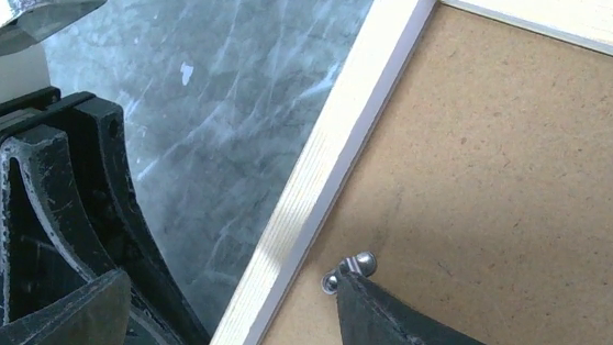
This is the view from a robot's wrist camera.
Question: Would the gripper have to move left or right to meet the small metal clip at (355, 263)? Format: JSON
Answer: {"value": "right"}

